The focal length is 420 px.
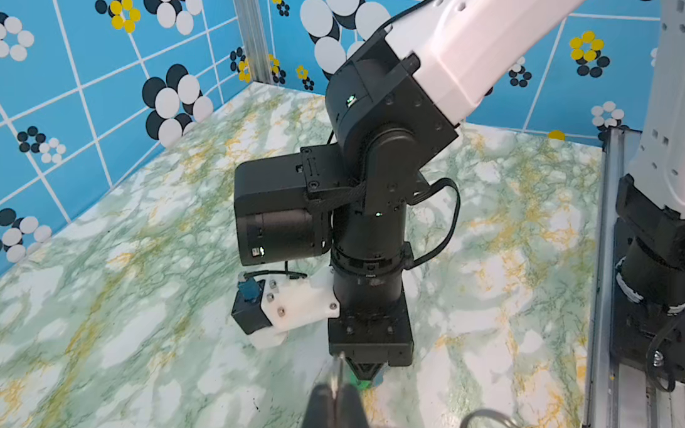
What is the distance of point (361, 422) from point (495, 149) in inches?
26.31

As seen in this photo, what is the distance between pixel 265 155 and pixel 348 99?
1.649ft

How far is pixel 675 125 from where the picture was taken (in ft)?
1.07

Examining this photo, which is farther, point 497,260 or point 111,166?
point 111,166

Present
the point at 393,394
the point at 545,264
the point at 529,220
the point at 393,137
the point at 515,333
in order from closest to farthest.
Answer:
the point at 393,137
the point at 393,394
the point at 515,333
the point at 545,264
the point at 529,220

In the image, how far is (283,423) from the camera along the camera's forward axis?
42.4cm

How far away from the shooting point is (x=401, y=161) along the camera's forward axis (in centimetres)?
24.3

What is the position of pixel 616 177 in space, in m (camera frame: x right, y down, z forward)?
(0.397, -0.052, 0.619)

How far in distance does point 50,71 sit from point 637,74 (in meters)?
0.89

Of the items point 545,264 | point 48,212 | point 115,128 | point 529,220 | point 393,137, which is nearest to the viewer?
point 393,137

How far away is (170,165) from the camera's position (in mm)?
733

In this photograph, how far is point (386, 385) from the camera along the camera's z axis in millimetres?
442

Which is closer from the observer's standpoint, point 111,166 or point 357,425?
point 357,425

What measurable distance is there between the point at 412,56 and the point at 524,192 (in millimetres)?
453

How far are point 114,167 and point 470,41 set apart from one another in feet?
2.28

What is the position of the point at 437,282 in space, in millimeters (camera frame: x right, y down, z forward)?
(114, 73, 521)

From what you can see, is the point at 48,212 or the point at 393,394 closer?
the point at 393,394

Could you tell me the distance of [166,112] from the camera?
79.0 centimetres

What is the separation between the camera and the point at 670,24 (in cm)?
29.2

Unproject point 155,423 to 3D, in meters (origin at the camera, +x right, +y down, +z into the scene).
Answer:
(-0.185, 0.190, 0.433)

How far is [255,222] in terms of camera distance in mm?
278

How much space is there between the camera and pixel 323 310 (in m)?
0.35

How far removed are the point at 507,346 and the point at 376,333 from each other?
0.19 meters
